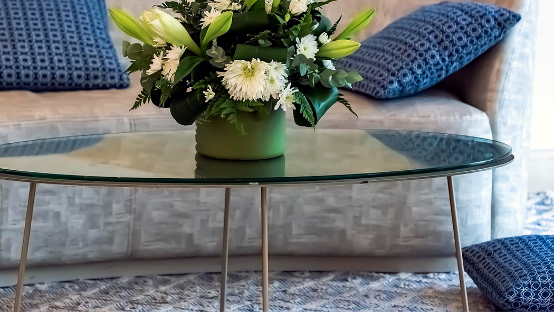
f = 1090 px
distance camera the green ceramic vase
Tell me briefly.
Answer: 6.9 ft or so.
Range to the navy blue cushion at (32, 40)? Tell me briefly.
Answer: Depth: 10.0 ft.
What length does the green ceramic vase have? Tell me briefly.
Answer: Roughly 0.6 ft.
